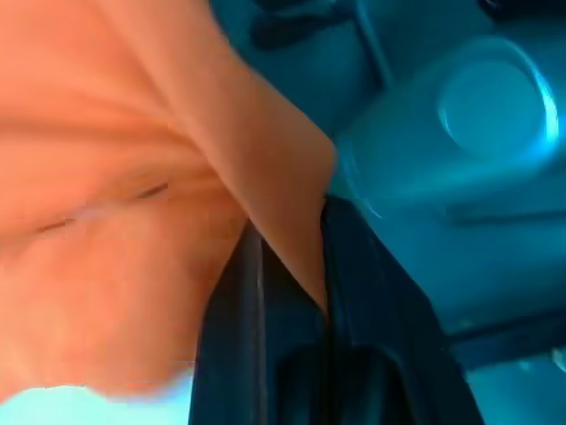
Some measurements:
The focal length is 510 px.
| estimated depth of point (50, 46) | 3.6 in |
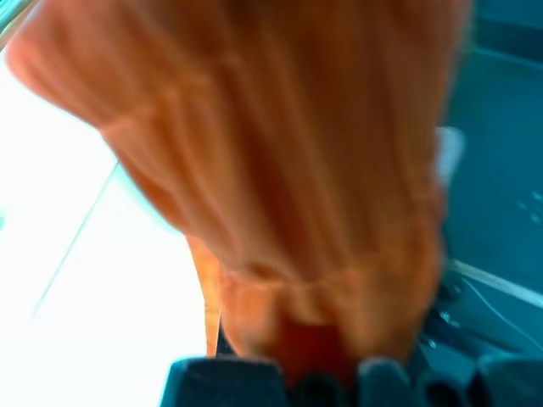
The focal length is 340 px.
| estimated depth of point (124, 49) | 3.6 in |
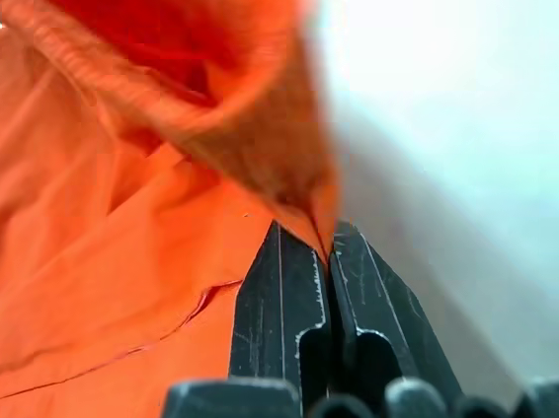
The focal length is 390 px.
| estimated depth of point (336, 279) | 2.6 in |
